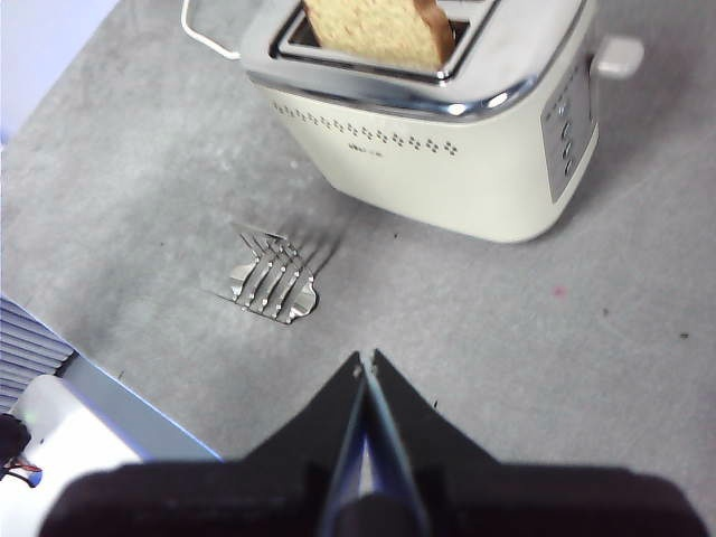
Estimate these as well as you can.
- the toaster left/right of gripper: right
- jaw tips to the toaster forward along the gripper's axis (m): 0.222
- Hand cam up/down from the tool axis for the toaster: up
